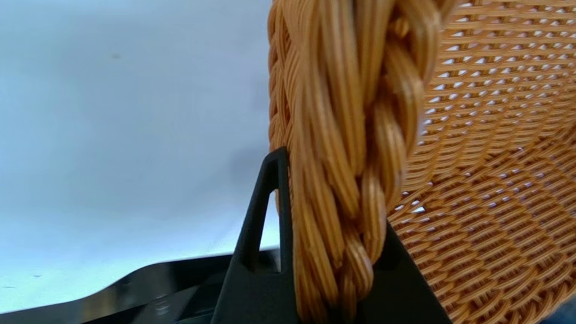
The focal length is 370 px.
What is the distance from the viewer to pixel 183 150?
255 millimetres

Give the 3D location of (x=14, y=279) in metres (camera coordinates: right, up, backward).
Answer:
(-0.173, -0.074, -0.223)

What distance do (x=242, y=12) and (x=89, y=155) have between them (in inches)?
5.19

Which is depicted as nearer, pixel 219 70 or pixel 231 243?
pixel 219 70

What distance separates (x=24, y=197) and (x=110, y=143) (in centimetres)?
5.7

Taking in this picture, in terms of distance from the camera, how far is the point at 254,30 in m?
0.249

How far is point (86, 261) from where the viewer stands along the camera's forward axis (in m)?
0.246

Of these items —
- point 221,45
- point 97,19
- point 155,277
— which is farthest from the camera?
point 155,277

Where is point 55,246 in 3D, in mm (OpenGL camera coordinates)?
(-151, -55, -230)

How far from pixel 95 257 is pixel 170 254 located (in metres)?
0.056

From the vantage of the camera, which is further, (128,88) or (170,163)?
(170,163)

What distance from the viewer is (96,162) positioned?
22.4 cm

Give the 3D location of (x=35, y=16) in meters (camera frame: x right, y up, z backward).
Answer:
(-0.124, 0.072, -0.178)

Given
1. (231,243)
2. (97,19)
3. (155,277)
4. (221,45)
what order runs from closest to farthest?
(97,19), (221,45), (155,277), (231,243)

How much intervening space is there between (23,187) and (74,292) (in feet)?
0.296

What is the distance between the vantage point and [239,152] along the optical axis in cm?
28.4

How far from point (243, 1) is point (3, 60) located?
0.137m

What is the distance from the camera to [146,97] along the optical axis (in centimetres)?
22.5

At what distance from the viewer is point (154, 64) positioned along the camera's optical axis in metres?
0.220

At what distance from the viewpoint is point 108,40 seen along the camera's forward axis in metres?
0.201

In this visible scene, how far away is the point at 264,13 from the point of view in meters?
0.248

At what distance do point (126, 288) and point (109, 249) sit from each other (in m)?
0.042
